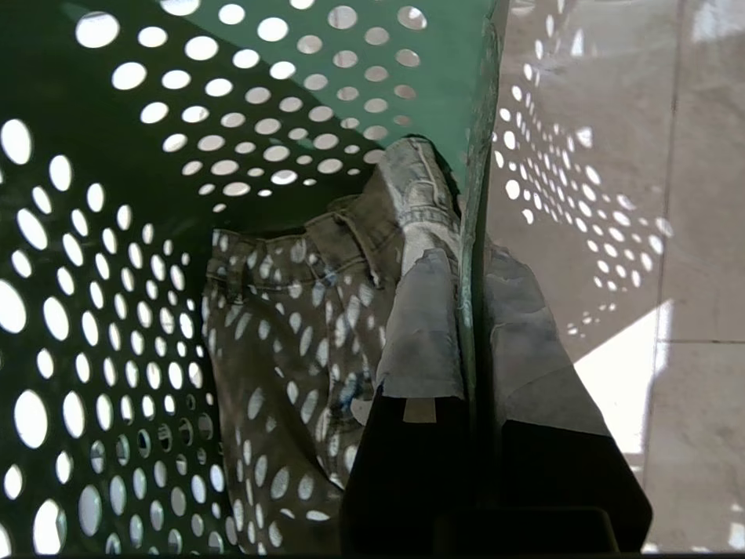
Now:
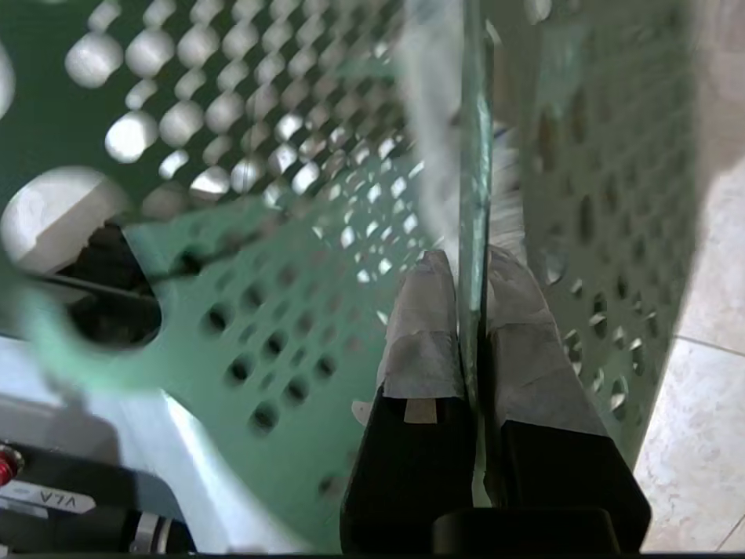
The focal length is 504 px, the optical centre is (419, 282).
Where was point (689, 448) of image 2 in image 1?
out of view
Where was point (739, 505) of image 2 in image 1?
out of view
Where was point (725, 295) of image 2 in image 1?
out of view
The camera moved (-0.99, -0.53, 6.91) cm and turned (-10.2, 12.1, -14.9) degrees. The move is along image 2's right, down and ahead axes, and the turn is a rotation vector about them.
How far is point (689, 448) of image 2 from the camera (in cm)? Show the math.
Same point in image 1: out of view, so can't triangulate
Estimated depth ~ 59.2 cm
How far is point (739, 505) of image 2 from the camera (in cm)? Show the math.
Same point in image 1: out of view, so can't triangulate
Estimated depth ~ 62.2 cm
